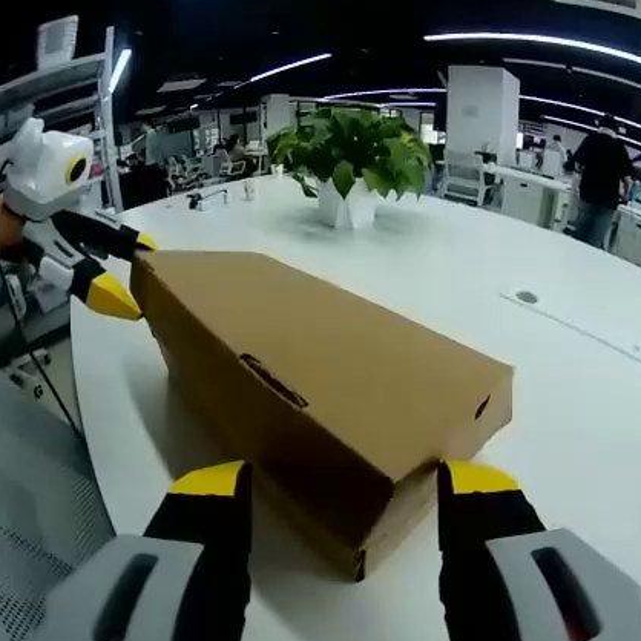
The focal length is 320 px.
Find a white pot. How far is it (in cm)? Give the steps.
Pixel: (351, 213)
Opposite edges: (319, 203), (376, 203)
Size in pixels = 376 − 319 = 57 px
Actual size ≈ 13.7 cm
Distance = focal length × actual size / size in pixels = 320 × 13.7 / 57 = 76.9 cm
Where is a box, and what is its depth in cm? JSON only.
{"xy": [342, 471], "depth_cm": 9.0}
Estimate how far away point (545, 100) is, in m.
4.124
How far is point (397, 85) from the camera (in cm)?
509.4
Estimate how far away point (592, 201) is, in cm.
188.5
